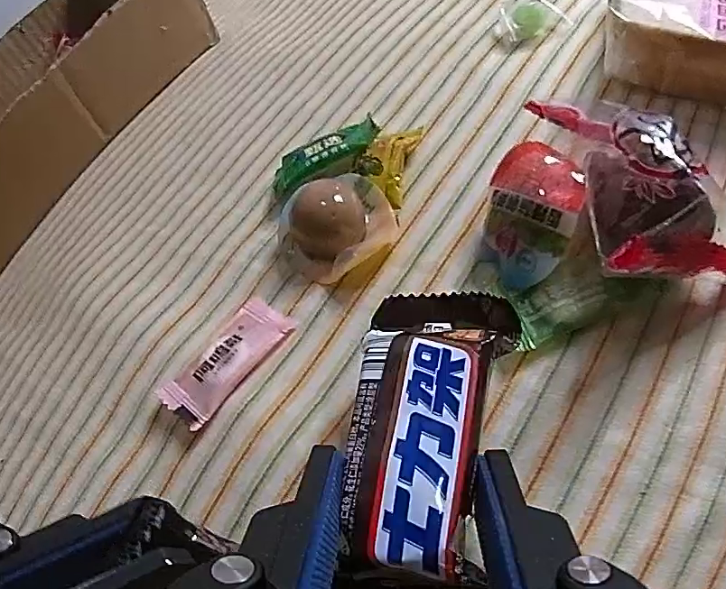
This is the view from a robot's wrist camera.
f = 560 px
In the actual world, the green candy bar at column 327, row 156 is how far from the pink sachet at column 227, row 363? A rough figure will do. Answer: about 0.08 m
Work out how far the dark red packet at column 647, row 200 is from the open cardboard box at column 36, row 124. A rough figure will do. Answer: about 0.27 m
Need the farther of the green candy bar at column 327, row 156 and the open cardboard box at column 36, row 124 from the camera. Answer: the open cardboard box
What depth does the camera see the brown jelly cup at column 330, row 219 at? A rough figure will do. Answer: about 0.18 m
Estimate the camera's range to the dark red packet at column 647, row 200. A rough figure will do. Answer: about 0.13 m
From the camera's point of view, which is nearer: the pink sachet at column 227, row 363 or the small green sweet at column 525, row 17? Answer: the pink sachet
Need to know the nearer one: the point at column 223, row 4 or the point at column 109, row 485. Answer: the point at column 109, row 485
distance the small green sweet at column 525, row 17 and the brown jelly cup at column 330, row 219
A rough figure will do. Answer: about 0.14 m
